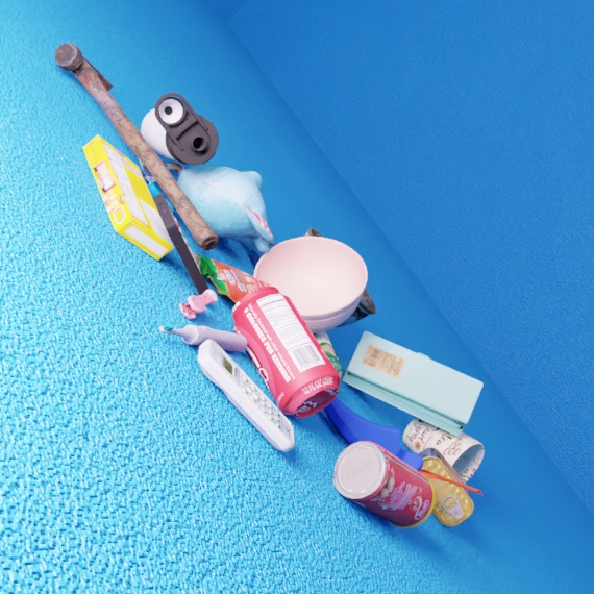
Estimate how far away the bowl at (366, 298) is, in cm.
143.3
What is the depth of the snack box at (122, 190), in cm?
106.5
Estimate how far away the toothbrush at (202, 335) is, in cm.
97.0
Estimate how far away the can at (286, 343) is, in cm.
107.2
